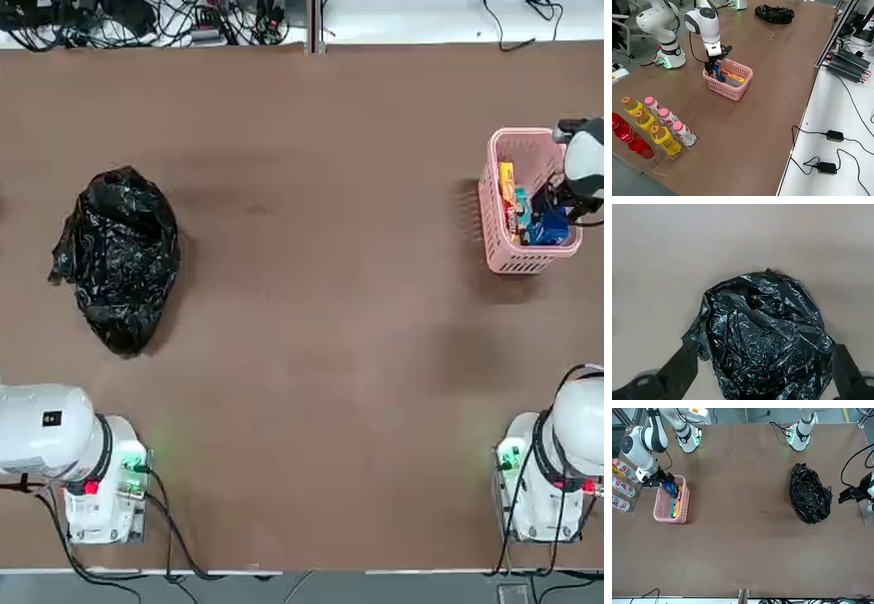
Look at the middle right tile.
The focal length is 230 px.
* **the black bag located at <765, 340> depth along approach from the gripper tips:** 408 mm
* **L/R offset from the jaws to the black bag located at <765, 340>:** left 32 mm
